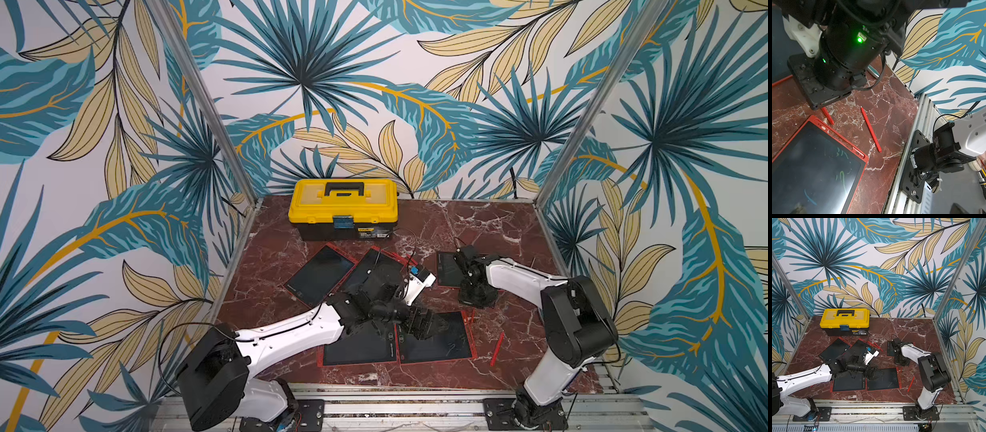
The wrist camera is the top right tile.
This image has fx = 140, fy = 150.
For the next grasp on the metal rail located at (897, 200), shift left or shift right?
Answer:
right
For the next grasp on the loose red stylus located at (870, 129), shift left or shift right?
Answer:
left
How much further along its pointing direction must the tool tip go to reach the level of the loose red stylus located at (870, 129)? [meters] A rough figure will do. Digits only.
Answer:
0.25
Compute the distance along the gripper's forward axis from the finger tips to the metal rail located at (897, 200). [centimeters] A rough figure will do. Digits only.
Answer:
16
